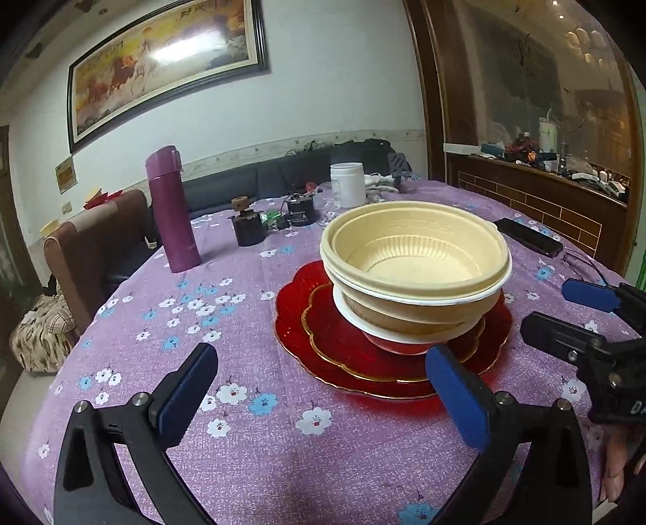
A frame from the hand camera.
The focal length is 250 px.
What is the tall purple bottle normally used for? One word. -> Drinking
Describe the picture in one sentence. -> Black gripper jaws with blue pads reach over a table with a purple floral tablecloth, holding stacked cream bowls on red plates, a tall purple bottle and other small items, in a room with a framed picture on the wall.
For this image, determine the depth of the spot at pixel (318, 236). No need to be exact. -> The camera depth at the spot at pixel (318, 236) is 45 centimetres.
